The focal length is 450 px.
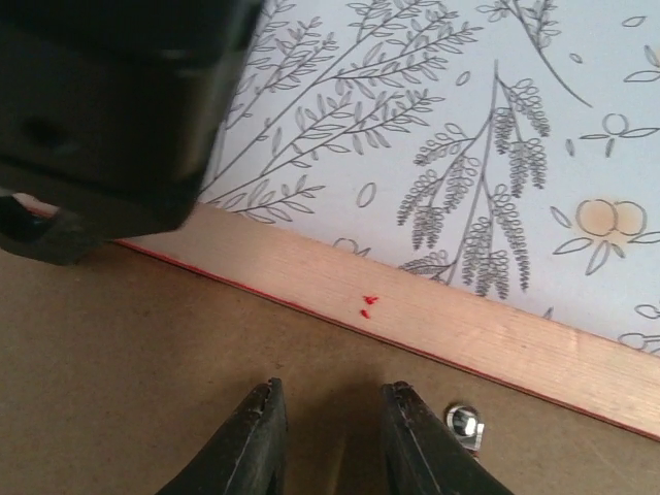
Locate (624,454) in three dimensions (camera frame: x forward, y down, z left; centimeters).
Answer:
(9.3, 4.3, -6.1)

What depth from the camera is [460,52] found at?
136 mm

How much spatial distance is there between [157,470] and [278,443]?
0.030m

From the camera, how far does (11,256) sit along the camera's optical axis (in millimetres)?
115

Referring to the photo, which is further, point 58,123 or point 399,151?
point 399,151

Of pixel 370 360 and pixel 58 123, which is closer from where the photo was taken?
pixel 58 123

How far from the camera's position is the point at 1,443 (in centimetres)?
10.1

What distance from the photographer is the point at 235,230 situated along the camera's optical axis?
0.343ft

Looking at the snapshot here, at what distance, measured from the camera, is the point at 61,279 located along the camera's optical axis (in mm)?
112

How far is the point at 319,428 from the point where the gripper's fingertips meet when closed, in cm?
0.7

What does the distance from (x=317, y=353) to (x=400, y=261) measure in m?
0.035

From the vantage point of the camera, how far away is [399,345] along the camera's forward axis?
101mm

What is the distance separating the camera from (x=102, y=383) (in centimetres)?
10.4

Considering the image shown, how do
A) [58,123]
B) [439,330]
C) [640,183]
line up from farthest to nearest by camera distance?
[640,183] > [439,330] > [58,123]

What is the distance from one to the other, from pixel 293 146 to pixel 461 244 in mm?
55

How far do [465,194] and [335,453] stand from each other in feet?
0.244

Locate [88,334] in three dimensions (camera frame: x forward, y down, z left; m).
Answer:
(0.108, 0.021, 0.059)

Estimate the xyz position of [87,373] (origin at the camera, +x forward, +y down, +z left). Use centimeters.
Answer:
(10.5, 3.0, 5.8)

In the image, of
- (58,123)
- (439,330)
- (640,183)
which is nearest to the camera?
(58,123)

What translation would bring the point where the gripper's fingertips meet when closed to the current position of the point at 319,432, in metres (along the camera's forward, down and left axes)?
(0.002, 0.006, 0.003)

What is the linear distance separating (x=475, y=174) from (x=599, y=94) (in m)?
0.045

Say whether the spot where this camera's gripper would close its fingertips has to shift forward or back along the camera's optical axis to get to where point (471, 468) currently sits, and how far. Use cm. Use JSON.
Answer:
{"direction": "back", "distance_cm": 3.7}

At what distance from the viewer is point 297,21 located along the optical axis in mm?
144

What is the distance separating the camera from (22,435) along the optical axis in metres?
0.101

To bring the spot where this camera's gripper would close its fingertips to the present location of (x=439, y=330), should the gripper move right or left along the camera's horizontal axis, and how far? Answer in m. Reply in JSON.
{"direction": "right", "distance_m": 0.023}

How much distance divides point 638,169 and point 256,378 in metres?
0.116

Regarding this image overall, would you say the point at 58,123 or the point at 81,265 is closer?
the point at 58,123
